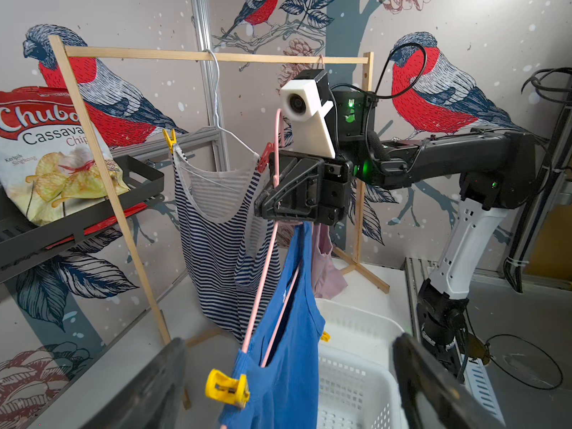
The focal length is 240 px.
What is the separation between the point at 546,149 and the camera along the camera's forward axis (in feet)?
2.045

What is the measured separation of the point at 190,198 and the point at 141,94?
324 mm

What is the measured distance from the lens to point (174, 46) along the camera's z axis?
726mm

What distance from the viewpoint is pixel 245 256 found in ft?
1.775

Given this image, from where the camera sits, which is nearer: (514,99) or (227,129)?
(514,99)

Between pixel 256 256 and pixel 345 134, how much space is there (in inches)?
12.23

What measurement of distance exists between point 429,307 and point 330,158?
0.460 meters

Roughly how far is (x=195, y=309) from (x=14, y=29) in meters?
0.670

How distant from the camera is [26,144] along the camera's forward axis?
0.394m

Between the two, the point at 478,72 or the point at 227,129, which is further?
the point at 227,129

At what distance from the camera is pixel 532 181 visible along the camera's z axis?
384 mm

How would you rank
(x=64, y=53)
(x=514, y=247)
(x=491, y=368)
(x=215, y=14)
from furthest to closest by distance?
(x=215, y=14) > (x=514, y=247) > (x=491, y=368) > (x=64, y=53)

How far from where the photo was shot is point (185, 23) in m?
0.747

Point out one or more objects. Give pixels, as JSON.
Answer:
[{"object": "yellow clothespin", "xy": [226, 388]}]

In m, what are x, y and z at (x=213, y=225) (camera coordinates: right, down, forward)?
(-0.169, 0.024, 0.566)

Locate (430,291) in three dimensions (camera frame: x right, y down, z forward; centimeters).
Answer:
(32.6, 16.2, 54.7)

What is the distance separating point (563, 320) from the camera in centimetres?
62.0

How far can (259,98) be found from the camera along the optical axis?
83.3cm
